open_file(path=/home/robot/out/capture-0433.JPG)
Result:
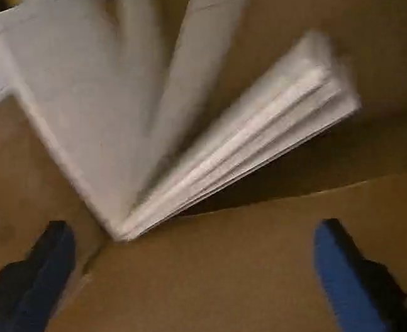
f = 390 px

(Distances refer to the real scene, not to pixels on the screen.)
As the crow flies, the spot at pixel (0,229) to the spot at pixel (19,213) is 17 millimeters.
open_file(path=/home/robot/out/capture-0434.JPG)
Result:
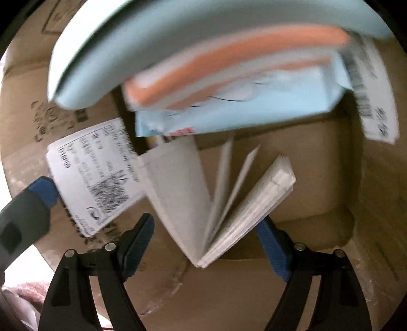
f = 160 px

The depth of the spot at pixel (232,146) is 157 millimeters.
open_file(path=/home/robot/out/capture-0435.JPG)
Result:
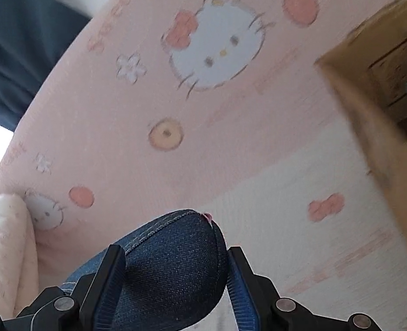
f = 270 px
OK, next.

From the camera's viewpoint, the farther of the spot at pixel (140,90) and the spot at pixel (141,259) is the spot at pixel (140,90).
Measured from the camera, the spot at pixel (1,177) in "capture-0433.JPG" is 207 millimeters away.
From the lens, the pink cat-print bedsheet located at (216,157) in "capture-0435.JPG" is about 535 millimeters away.
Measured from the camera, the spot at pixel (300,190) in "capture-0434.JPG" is 151 millimeters away.
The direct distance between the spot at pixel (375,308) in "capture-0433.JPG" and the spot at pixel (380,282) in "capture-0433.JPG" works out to 10 millimeters.
